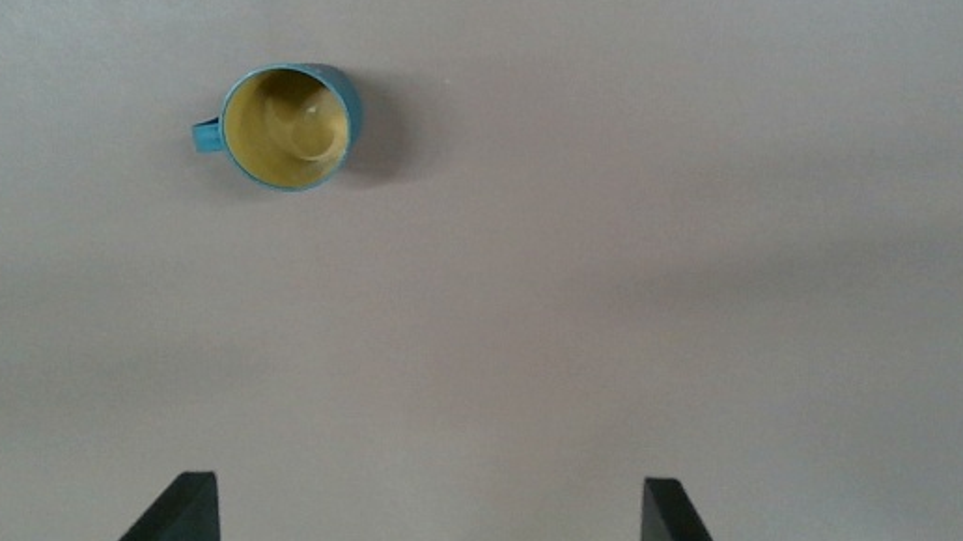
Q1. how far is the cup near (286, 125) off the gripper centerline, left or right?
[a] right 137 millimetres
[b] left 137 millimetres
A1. [b]

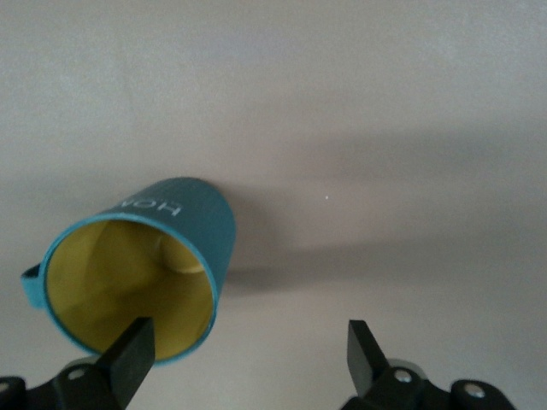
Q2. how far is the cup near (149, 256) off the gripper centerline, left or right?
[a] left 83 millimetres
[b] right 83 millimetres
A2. [a]

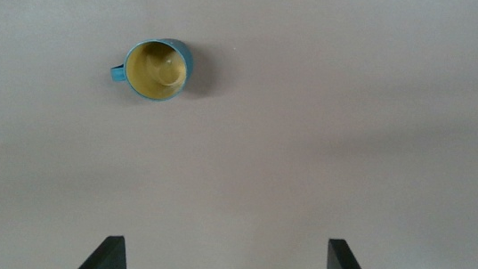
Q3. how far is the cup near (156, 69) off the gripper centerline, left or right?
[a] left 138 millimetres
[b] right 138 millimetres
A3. [a]

